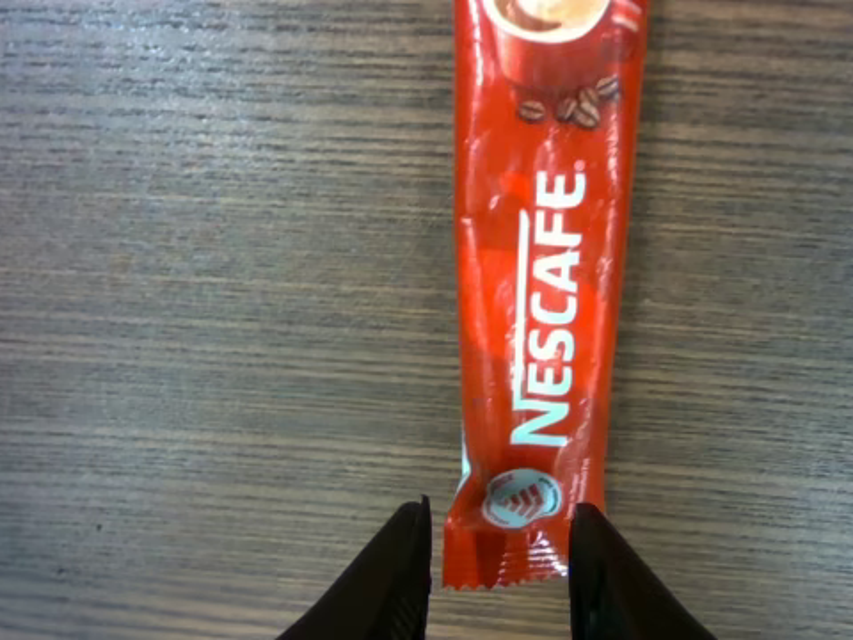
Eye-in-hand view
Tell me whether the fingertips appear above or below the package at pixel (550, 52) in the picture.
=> Below.
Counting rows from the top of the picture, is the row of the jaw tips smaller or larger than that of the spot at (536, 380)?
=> Larger.
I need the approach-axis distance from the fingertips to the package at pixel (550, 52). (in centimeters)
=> 1.9 cm.
